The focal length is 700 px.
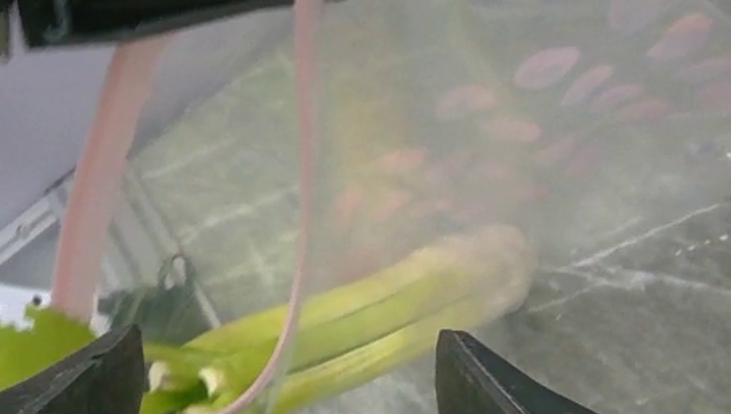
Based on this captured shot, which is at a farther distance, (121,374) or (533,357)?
(533,357)

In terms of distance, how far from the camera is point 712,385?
0.441m

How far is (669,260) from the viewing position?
485 millimetres

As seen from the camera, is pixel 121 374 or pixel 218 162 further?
pixel 218 162

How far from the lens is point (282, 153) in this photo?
62.5 centimetres

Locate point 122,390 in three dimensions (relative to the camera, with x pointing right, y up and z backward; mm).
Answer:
(-47, -35, -129)

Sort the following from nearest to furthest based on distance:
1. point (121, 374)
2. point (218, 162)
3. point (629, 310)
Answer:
point (121, 374), point (629, 310), point (218, 162)

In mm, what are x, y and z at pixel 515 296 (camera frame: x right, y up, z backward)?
(104, -63, -495)

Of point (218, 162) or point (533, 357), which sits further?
point (218, 162)

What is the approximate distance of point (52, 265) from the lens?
64.1 centimetres

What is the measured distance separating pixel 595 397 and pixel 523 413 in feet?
1.299

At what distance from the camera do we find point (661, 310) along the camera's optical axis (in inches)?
18.55

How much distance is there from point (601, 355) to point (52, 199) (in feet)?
1.730

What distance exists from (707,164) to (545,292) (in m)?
0.146

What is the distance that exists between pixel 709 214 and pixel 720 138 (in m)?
0.061

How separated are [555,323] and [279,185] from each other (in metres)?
0.260

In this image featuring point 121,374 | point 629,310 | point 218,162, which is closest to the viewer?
point 121,374

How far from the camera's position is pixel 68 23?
15.1cm

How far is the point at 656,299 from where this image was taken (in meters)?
0.475

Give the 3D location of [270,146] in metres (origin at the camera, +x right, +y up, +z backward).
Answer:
(-0.087, 0.054, -0.632)

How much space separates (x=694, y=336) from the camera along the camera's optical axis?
458 mm

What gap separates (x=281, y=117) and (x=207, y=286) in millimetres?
171

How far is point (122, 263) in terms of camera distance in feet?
2.025
